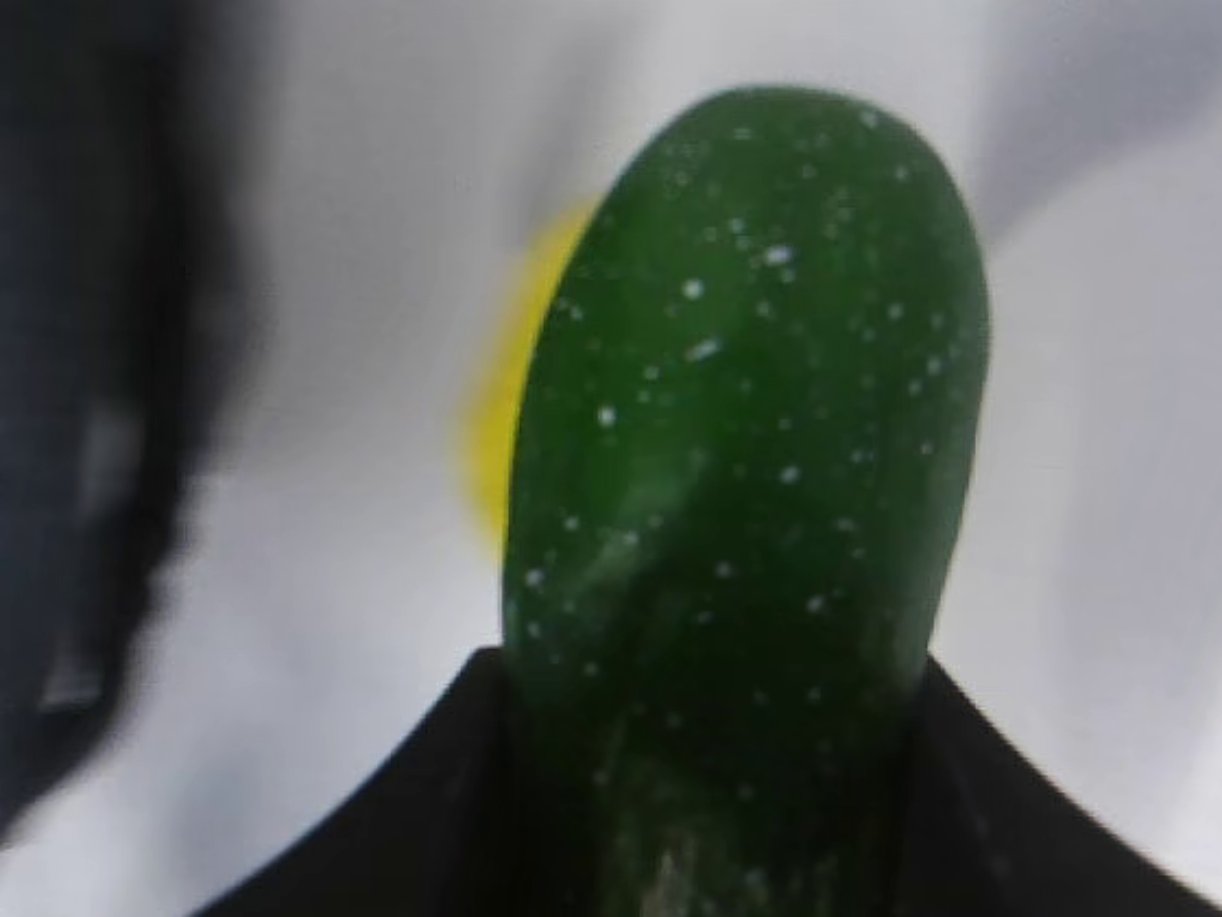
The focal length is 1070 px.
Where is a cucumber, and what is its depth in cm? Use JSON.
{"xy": [749, 415], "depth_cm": 8.1}
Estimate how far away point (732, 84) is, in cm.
17.0
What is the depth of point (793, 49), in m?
0.164
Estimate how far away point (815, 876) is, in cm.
9.2
